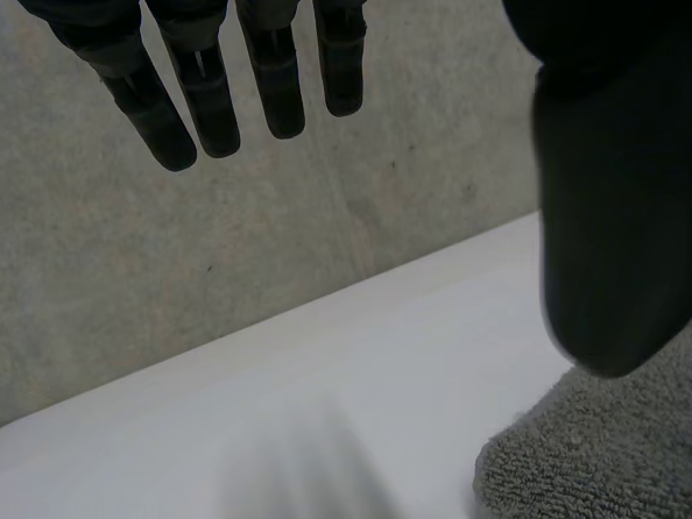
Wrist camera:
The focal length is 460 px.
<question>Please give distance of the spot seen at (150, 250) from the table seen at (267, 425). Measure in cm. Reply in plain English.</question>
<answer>approx 34.4 cm</answer>
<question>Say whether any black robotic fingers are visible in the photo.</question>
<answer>Yes, black robotic fingers are visible.</answer>
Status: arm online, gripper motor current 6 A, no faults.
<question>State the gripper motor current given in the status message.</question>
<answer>The gripper motor current is 6 A.</answer>
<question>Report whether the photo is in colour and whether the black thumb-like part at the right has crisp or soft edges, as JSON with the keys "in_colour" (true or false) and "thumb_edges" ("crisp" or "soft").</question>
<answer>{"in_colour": true, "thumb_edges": "soft"}</answer>
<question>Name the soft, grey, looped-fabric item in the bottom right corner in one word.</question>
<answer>Towel</answer>
